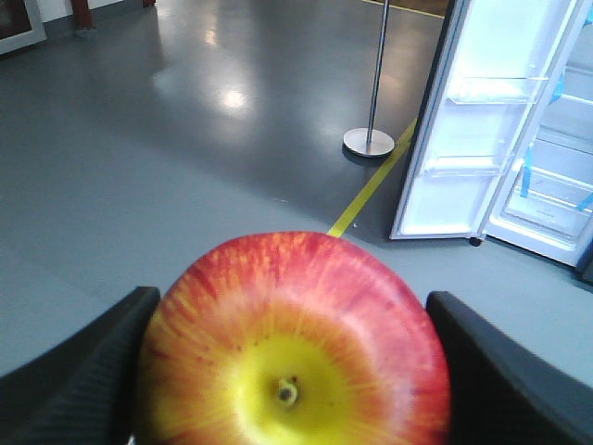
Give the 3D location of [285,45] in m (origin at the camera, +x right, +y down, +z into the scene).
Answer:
(-0.073, -1.253, 3.550)

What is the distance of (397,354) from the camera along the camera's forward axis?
0.308 ft

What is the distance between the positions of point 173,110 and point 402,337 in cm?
270.0

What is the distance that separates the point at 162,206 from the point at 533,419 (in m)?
1.99

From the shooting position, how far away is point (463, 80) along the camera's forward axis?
137.6 cm

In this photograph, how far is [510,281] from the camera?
1729 millimetres

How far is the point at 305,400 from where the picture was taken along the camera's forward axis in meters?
0.09

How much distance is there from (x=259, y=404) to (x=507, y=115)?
5.217 ft

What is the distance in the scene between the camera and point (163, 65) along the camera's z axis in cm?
311.9

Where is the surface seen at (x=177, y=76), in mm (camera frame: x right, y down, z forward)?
(-766, -854, 2987)

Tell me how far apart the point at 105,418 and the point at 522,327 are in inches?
67.86

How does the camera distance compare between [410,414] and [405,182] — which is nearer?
[410,414]

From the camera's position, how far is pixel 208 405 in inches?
3.47

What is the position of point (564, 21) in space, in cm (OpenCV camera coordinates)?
(75.3, -52.0, 128.5)

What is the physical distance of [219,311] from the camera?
95 mm

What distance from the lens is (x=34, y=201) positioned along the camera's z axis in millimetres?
1950

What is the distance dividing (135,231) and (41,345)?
0.55m

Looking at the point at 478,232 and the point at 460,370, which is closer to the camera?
the point at 460,370

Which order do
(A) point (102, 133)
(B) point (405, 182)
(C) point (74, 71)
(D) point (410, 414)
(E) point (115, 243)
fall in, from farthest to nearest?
1. (C) point (74, 71)
2. (A) point (102, 133)
3. (E) point (115, 243)
4. (B) point (405, 182)
5. (D) point (410, 414)

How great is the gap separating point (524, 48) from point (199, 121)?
1.69 meters

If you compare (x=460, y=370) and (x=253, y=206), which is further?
(x=253, y=206)

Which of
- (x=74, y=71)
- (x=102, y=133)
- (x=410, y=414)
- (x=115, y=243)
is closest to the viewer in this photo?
(x=410, y=414)

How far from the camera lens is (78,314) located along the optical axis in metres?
1.51
